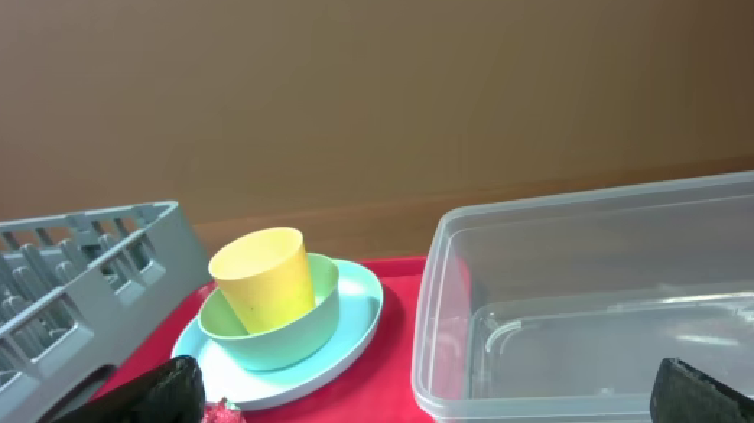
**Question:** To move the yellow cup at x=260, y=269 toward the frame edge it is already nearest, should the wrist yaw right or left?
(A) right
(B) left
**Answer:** A

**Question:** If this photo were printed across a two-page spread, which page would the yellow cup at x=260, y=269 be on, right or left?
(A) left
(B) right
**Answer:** A

